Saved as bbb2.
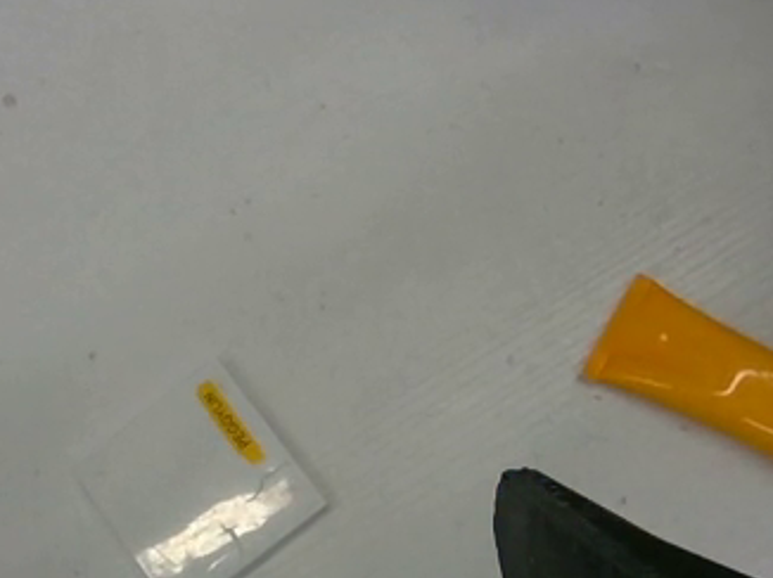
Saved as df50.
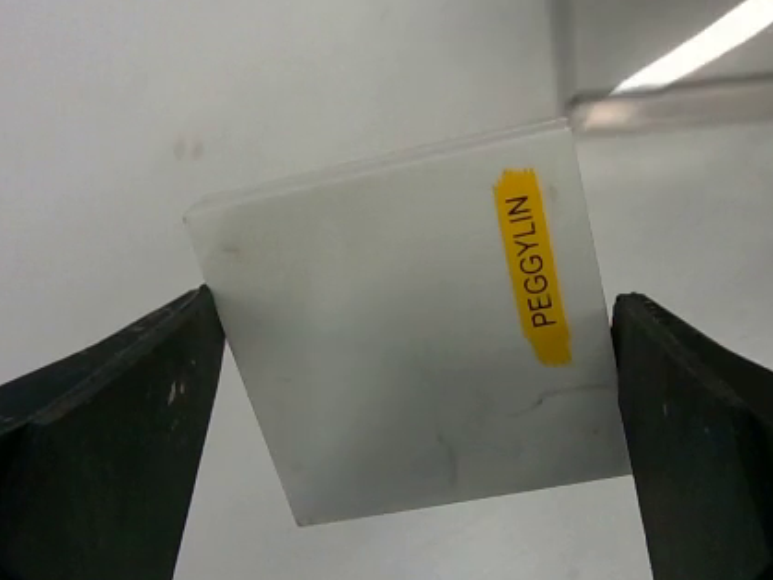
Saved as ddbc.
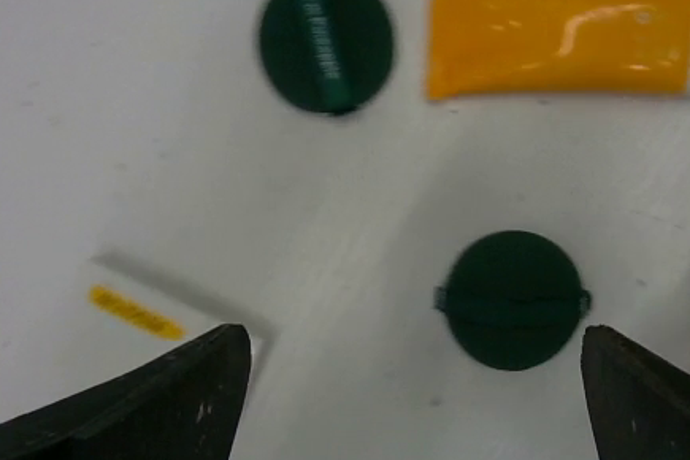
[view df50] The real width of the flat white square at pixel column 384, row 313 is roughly 8 cm.
